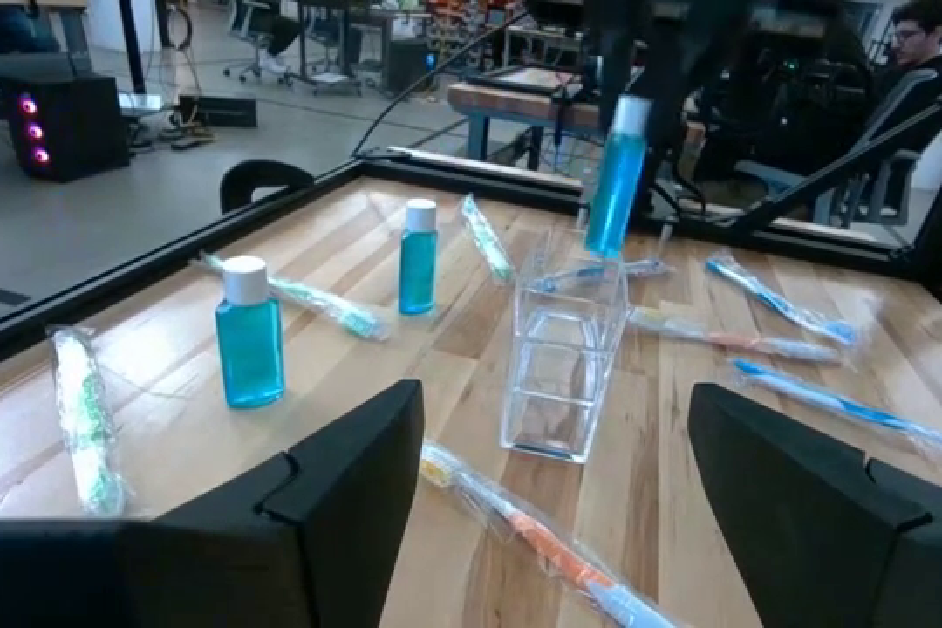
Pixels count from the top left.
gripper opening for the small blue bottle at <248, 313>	3.3 centimetres
